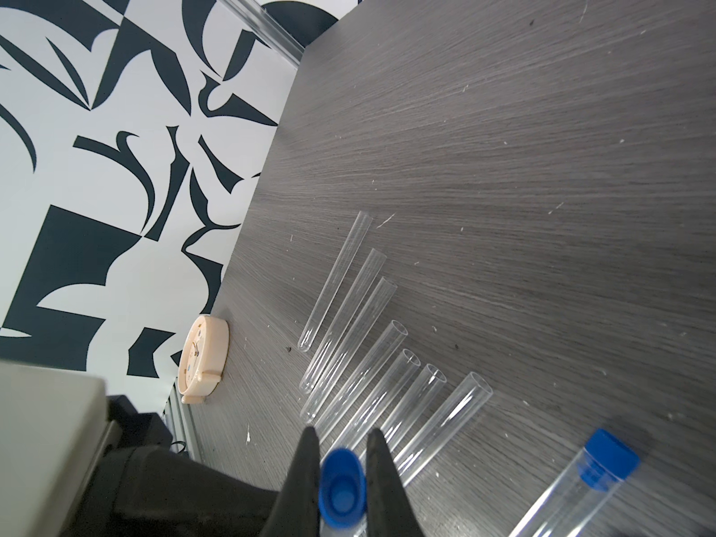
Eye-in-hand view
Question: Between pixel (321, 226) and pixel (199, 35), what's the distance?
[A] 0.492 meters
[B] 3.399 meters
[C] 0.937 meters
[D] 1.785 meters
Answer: A

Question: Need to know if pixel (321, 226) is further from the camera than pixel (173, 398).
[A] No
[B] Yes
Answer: A

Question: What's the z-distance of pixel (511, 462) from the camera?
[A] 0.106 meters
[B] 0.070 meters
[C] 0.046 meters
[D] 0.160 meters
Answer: D

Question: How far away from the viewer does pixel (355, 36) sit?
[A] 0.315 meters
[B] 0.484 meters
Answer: B

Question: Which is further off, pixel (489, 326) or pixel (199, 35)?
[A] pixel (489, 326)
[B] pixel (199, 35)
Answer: B

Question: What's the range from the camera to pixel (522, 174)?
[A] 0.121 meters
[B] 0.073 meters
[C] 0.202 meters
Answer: C

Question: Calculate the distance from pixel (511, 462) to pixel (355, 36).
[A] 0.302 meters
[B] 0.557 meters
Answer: B

